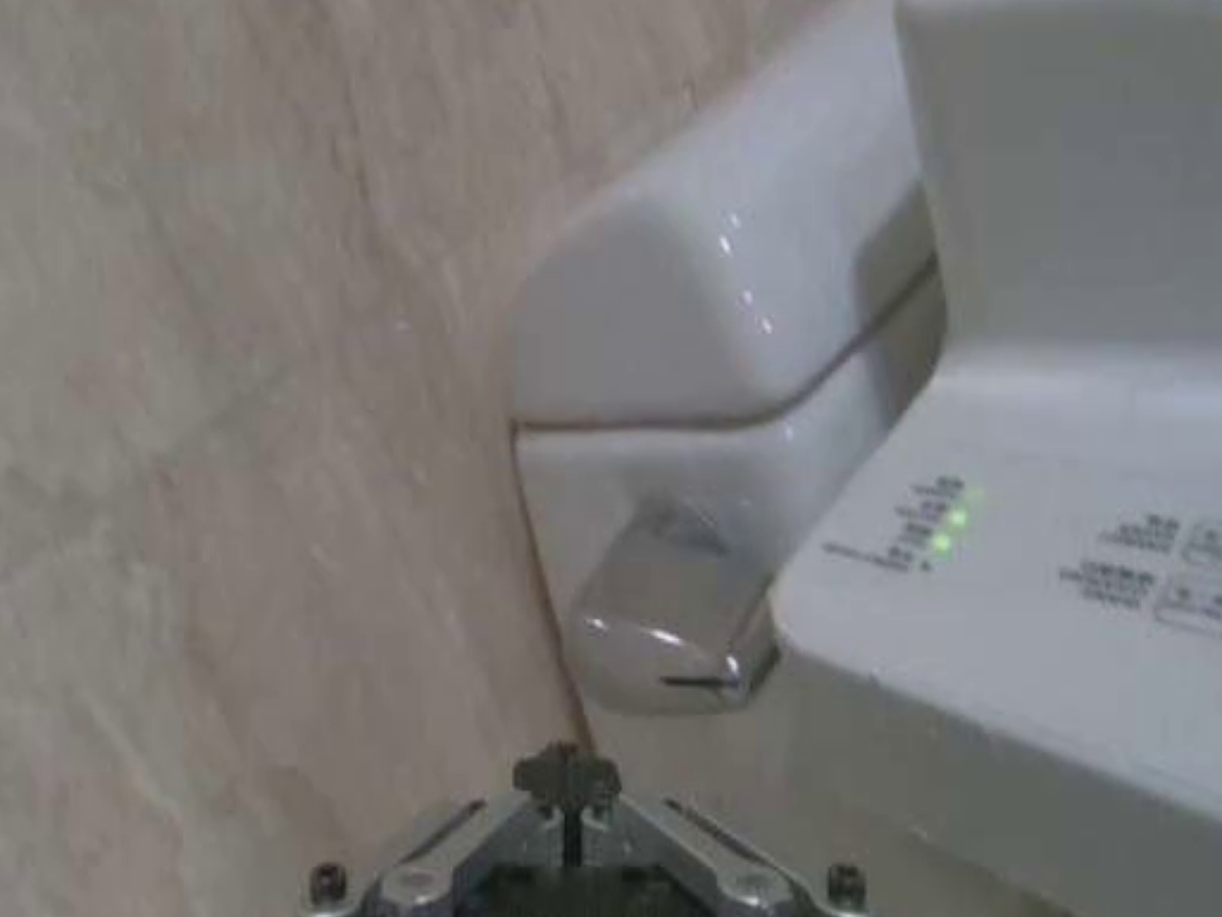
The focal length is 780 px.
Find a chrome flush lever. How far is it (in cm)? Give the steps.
Pixel: (665, 632)
Opposite edges: (596, 571), (759, 683)
Apparent span = √((759 - 596)² + (683 - 571)²) = 198 px
True span ≈ 6.8 cm
Distance = focal length × true span / apparent span = 780 × 6.8 / 198 = 26.8 cm
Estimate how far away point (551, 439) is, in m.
0.347
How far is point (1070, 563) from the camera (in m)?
0.165
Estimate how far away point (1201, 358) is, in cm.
18.0
